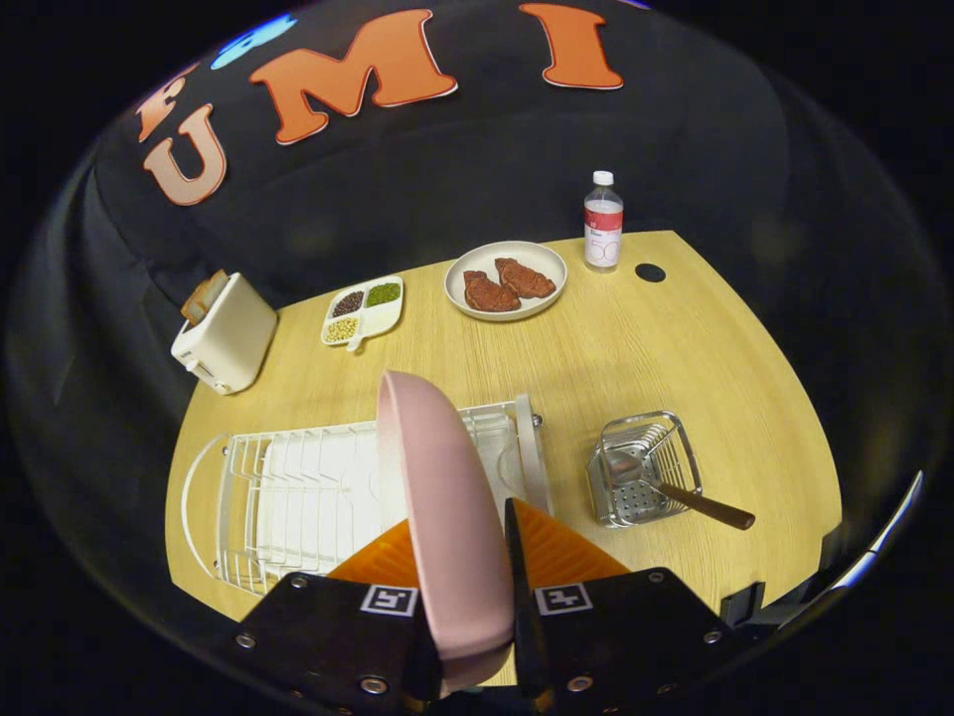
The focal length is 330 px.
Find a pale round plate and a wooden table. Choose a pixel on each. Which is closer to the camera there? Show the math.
Pale round plate: pixel (506, 280), depth: about 49.0 cm
Wooden table: pixel (626, 358), depth: about 37.9 cm
Compare the depths: 37.9 < 49.0
Closer to the camera: wooden table
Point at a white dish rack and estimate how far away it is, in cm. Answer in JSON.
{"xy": [296, 496], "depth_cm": 33.6}
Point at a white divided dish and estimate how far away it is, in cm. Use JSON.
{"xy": [362, 310], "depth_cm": 52.0}
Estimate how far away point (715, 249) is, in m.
0.58
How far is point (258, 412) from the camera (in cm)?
44.8
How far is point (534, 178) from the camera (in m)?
0.49
